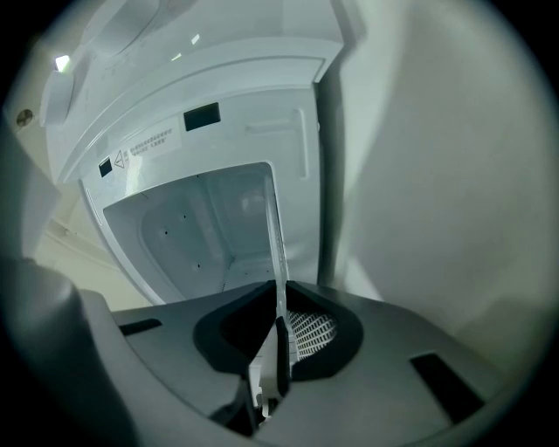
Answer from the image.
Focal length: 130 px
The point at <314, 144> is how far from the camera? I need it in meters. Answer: 0.069
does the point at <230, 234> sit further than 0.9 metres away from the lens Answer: nope
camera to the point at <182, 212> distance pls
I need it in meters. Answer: 0.233
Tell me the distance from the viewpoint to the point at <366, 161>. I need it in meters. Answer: 0.061
